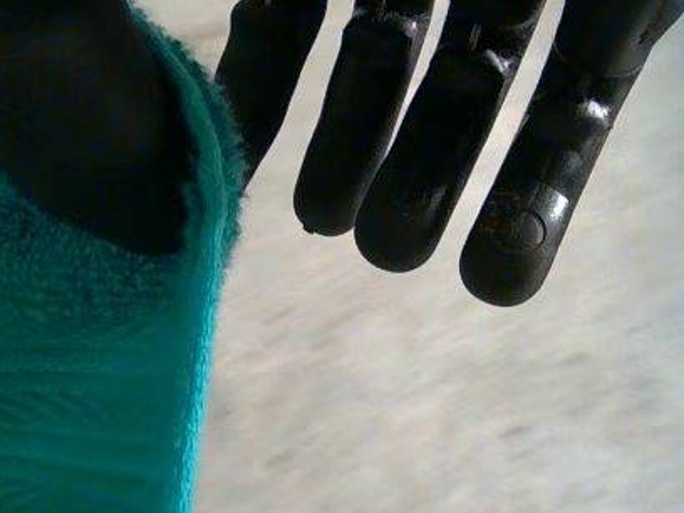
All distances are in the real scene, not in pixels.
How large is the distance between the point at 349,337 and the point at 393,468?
123 millimetres

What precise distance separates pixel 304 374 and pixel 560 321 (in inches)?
13.40

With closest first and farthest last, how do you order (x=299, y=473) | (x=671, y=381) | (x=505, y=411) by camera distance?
1. (x=299, y=473)
2. (x=505, y=411)
3. (x=671, y=381)

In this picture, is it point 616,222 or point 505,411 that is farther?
point 616,222

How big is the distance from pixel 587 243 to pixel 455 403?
0.995ft

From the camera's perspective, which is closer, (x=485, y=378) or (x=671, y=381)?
(x=485, y=378)

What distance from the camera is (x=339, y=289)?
0.611m

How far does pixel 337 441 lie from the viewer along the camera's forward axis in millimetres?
564

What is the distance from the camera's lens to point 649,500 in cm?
75.2

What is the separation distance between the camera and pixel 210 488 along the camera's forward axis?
49.4 cm

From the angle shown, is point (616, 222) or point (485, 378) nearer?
point (485, 378)

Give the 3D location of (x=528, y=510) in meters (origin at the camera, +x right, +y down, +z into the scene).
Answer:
(0.185, 0.253, 0.655)

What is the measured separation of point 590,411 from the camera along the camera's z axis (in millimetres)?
743

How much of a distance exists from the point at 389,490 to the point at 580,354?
0.307m

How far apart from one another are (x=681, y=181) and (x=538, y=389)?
0.447 m

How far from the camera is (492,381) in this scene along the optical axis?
0.678 m

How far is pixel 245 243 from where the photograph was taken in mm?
574

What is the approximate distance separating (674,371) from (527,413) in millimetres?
270

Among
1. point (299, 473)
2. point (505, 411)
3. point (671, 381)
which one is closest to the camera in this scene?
point (299, 473)

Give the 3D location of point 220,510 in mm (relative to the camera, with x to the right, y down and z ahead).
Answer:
(-93, 195, 493)

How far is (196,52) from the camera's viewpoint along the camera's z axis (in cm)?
59.8

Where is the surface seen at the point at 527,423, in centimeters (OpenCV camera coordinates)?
(19.1, 17.3, 68.7)

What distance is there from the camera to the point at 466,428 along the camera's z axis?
64.3 centimetres
